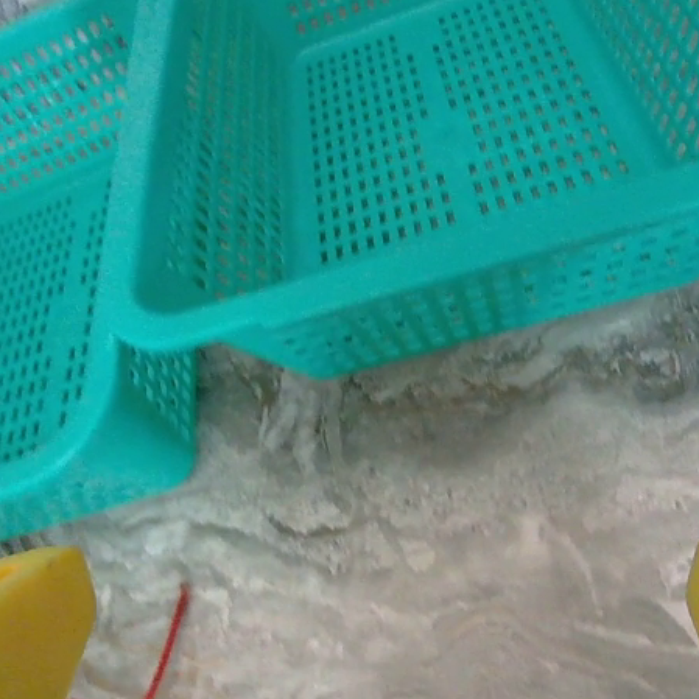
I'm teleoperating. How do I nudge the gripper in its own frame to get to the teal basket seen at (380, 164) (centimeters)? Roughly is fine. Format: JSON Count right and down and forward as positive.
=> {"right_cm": 0, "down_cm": -1, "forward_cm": 30}
